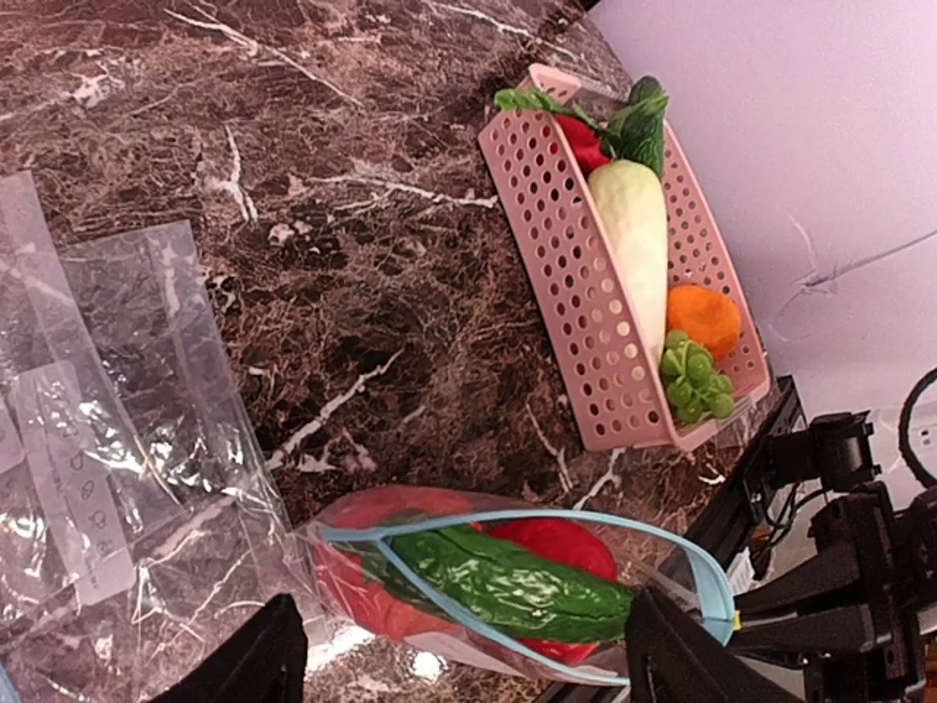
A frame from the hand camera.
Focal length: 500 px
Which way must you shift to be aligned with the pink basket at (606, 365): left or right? Hmm, right.
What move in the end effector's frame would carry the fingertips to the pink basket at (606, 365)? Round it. It's 0.10 meters right, 0.05 meters down and 0.23 meters forward in the gripper's frame.
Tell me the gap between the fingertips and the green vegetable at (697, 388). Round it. I estimate 0.30 meters.
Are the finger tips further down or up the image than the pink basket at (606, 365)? In the image, the finger tips appear further down.
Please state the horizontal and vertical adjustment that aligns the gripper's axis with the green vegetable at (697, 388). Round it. Move 0.17 meters right and 0.07 meters down.
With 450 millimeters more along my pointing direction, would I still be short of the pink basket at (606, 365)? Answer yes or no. No.
